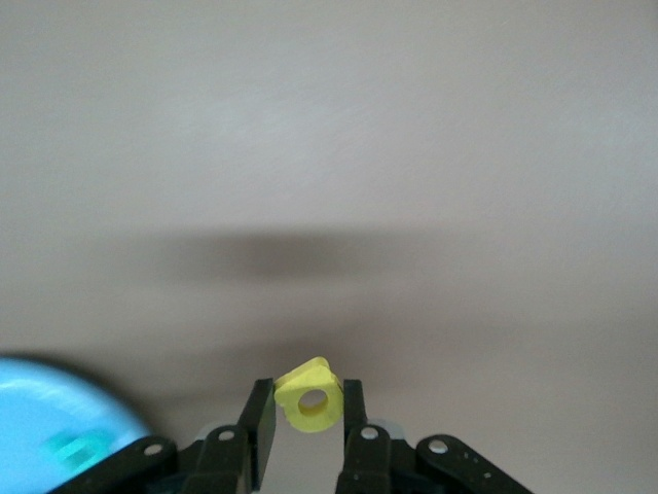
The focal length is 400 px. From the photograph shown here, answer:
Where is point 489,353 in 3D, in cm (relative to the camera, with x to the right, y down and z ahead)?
(10.9, 7.0, 27.4)

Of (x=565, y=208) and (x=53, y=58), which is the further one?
(x=565, y=208)

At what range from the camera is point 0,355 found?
0.23 m

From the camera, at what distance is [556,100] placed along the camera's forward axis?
25.3 centimetres

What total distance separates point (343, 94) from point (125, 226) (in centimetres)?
15.0

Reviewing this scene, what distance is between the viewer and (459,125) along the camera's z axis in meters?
0.25

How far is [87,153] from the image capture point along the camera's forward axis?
0.22m

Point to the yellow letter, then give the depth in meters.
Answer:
(309, 397), 0.158 meters

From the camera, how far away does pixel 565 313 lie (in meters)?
0.28

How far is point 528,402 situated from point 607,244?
0.12 metres

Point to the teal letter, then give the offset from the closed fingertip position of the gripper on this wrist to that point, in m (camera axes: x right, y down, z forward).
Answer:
(71, 449), offset (-0.145, 0.056, 0.072)

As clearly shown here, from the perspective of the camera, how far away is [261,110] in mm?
232

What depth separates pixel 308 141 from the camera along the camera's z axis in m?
0.24

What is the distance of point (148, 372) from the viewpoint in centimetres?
24.6

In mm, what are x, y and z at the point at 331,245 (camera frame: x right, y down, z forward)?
(0, -4, 249)

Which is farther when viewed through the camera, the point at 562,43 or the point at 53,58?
the point at 562,43

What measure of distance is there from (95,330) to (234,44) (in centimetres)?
18.7

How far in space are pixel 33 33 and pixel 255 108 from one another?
121mm

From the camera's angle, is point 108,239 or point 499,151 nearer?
point 108,239
